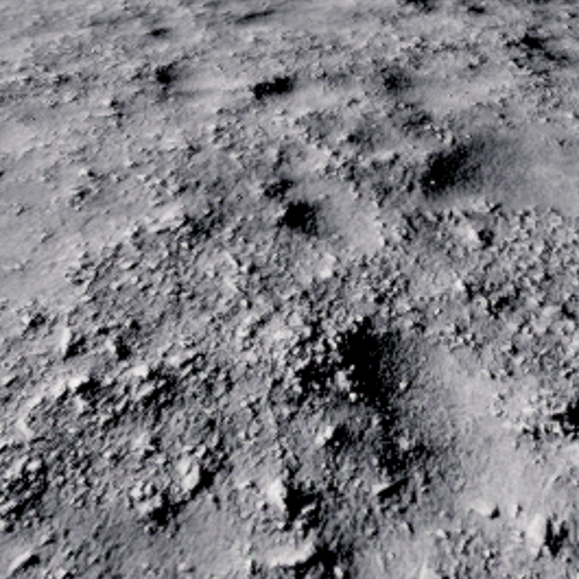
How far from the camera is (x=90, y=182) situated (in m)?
4.65

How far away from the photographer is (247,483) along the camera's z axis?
113 inches

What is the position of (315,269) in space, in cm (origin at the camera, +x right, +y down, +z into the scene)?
(13, -13, 406)

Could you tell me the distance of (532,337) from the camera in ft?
12.4

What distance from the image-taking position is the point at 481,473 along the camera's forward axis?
10.00ft

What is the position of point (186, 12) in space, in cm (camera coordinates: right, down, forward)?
(-128, -343, 821)

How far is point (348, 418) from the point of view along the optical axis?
320 cm

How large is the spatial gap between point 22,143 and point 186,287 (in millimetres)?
2221

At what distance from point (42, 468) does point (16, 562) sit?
402mm

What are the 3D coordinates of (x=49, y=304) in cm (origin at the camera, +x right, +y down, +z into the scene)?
(-128, 7, 359)

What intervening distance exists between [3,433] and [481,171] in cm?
377

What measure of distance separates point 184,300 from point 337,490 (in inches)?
52.5

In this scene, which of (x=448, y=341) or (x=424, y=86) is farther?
(x=424, y=86)

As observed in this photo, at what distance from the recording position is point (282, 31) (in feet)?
25.4

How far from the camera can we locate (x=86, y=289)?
3720mm

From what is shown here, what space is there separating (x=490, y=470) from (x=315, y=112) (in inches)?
144

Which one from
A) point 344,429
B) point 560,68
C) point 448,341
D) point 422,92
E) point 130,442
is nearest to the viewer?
point 130,442

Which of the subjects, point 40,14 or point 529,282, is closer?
point 529,282

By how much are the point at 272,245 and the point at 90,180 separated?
4.72 ft

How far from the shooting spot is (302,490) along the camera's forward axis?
287 centimetres

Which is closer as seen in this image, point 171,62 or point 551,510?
point 551,510

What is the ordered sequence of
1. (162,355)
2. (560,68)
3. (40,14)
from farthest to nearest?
(40,14) > (560,68) > (162,355)

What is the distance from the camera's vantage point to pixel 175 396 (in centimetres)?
318
